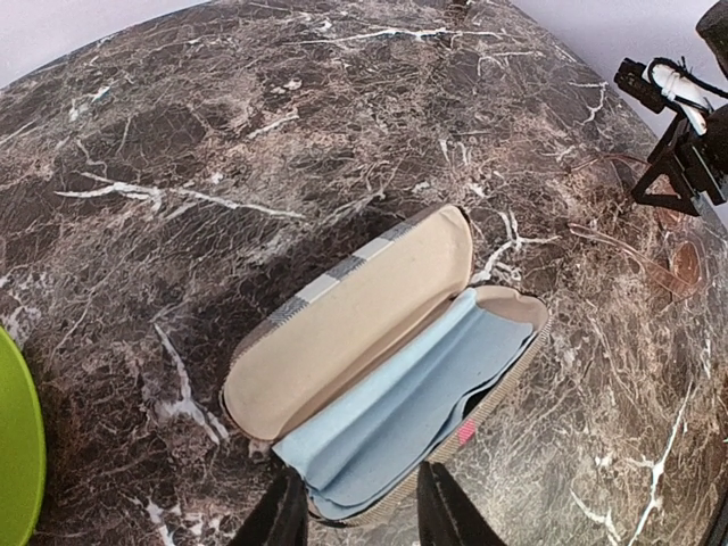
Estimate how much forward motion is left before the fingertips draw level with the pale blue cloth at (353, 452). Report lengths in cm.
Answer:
5.6
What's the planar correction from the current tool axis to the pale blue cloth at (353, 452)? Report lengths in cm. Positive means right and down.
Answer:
[-0.3, 5.4]
